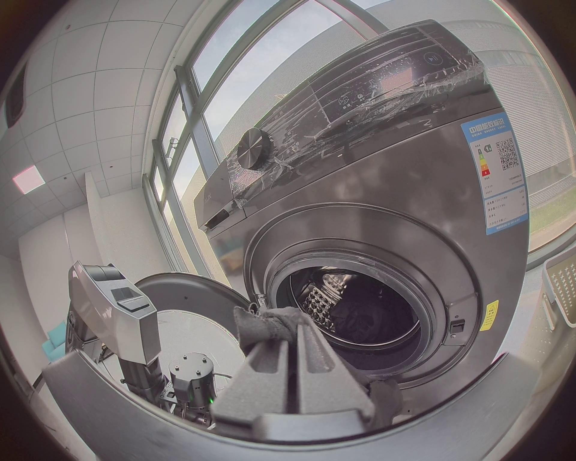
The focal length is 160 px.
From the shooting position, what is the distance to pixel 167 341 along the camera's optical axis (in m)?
0.240

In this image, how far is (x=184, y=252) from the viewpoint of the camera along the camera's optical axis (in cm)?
250.4

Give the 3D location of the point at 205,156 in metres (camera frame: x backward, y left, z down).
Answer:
(-1.187, 0.723, -0.641)

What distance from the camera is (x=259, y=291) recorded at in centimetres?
34.1

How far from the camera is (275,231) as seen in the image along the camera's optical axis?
24.3 cm

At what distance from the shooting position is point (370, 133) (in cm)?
12.1

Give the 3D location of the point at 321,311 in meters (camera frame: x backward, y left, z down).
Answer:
(-0.532, -0.123, 0.299)

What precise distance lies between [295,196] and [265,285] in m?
0.209

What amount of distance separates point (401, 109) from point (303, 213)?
6.18 inches

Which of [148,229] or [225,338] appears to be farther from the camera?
[148,229]

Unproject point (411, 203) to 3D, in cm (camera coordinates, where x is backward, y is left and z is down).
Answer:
(-12.5, -11.9, -2.6)

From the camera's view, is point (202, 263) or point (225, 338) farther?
point (202, 263)

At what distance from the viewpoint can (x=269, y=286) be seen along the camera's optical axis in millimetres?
306

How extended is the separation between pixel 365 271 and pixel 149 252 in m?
3.845

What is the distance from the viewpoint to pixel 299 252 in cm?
23.8

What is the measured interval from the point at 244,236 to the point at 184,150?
202.6 centimetres

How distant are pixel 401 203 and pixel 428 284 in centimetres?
10.9

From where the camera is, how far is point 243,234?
28.6 cm

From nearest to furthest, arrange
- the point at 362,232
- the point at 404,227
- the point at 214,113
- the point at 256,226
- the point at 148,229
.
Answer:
the point at 404,227 → the point at 362,232 → the point at 256,226 → the point at 214,113 → the point at 148,229

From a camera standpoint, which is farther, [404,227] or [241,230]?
[241,230]

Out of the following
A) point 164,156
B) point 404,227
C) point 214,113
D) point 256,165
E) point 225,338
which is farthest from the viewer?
point 164,156

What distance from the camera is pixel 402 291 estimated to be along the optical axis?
6.20 inches

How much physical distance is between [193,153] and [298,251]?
1857mm
